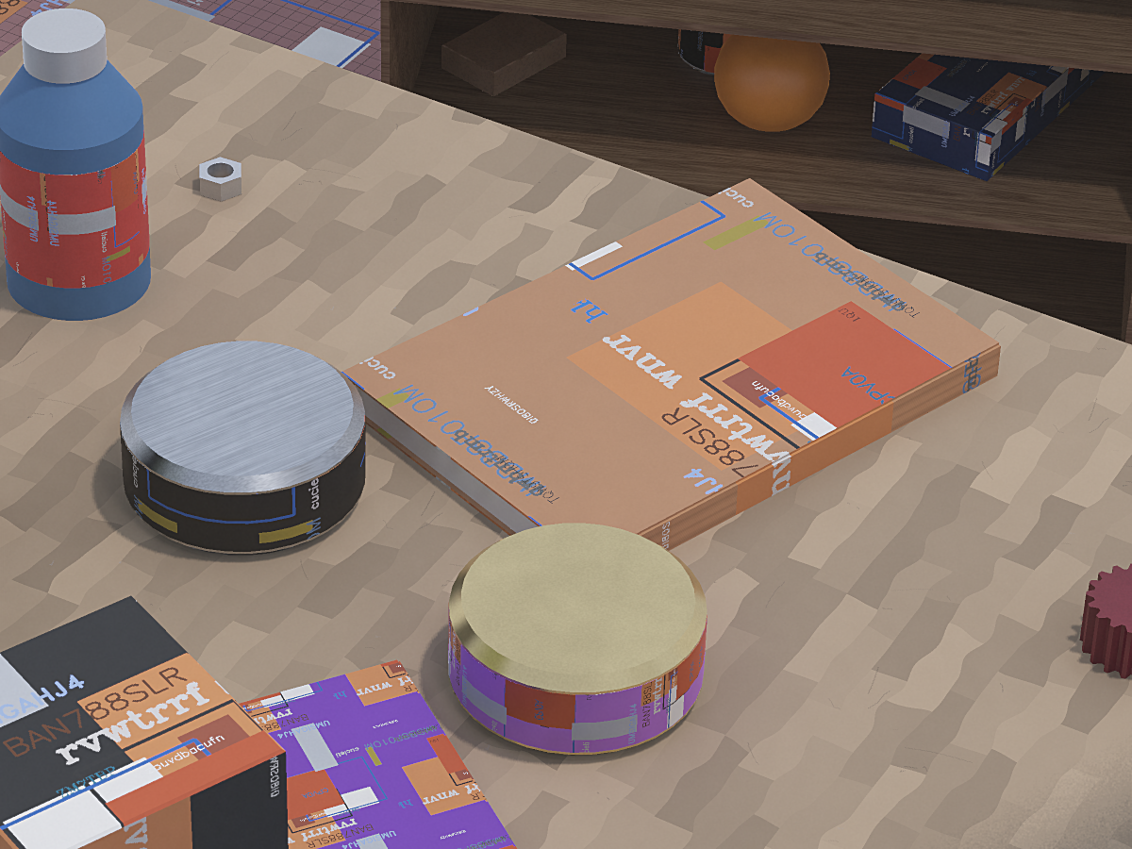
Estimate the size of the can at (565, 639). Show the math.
True span ≈ 8.4 cm
Endpoints: (448, 639), (705, 639)
Span in pixels = 705 − 448 = 257 px
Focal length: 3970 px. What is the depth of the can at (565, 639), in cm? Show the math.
Depth = focal length × true span ÷ span in pixels = 3970 × 8.4 ÷ 257 = 129.8 cm
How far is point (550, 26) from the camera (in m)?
2.836
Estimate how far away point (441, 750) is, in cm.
128.2
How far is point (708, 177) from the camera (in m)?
2.727
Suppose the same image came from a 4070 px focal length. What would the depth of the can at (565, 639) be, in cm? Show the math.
Depth = focal length × true span ÷ span in pixels = 4070 × 8.4 ÷ 257 = 133.0 cm
